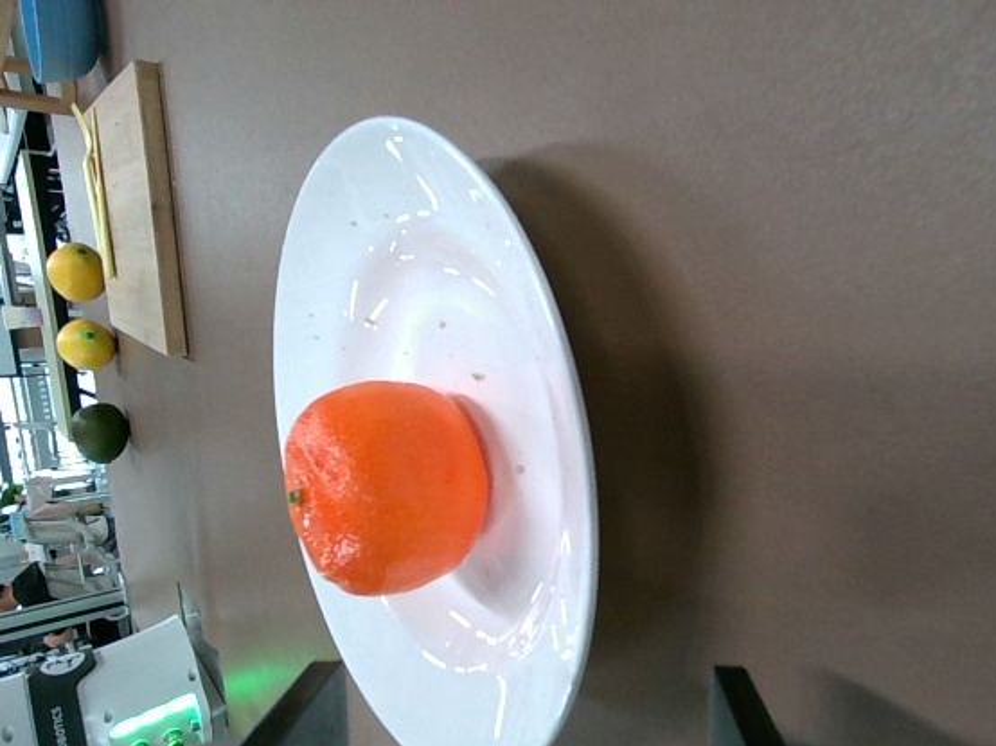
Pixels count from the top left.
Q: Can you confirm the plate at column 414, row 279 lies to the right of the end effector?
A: no
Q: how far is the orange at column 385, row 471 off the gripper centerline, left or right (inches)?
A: left 1.9 in
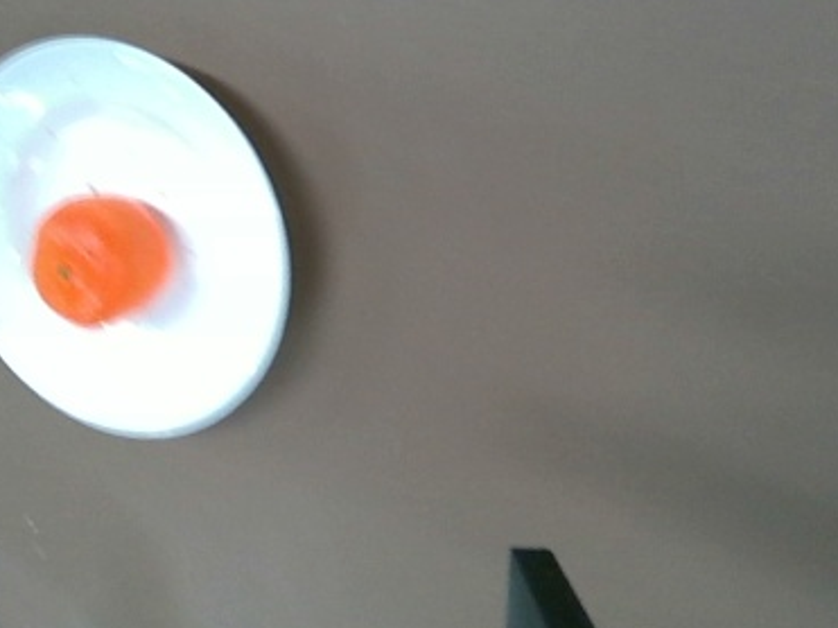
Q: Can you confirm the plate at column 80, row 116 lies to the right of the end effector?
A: no
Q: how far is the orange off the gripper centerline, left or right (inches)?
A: left 3.8 in
